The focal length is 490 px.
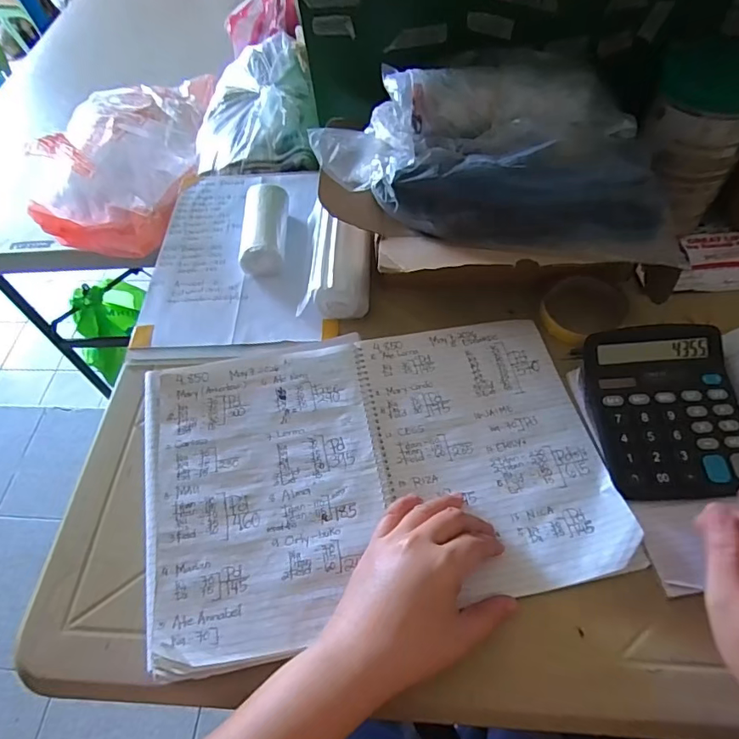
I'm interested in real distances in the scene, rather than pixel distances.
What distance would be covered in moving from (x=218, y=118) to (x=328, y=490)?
25.83 inches

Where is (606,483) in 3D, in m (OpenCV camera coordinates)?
(0.195, 0.094, 0.406)

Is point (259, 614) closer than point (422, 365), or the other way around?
point (259, 614)

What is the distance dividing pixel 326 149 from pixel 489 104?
0.158m

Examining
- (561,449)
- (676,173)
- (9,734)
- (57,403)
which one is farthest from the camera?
(57,403)

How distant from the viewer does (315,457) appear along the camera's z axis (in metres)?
0.424

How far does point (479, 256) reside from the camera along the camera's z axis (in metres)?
0.454

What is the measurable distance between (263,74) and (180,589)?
0.761 m

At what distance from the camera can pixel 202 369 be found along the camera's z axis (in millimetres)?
465

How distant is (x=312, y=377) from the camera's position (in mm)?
464

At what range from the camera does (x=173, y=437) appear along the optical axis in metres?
0.431

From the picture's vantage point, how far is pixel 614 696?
33.5cm

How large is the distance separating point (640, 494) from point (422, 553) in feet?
0.648

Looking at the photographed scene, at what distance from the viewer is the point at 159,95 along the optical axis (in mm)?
963

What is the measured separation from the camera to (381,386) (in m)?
0.462

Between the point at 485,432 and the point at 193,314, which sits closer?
the point at 485,432

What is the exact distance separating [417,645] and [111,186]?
0.766 meters

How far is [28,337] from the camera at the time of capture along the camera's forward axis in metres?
1.632

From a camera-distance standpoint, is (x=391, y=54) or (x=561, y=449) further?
(x=391, y=54)

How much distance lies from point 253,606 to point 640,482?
0.314m

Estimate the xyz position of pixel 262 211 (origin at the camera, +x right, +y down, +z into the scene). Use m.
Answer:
(-0.122, -0.180, 0.566)

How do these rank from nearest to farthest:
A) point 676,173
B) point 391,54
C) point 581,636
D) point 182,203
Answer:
1. point 581,636
2. point 676,173
3. point 391,54
4. point 182,203

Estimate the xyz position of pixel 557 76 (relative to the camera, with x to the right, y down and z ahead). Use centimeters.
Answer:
(17.1, -26.6, 44.9)
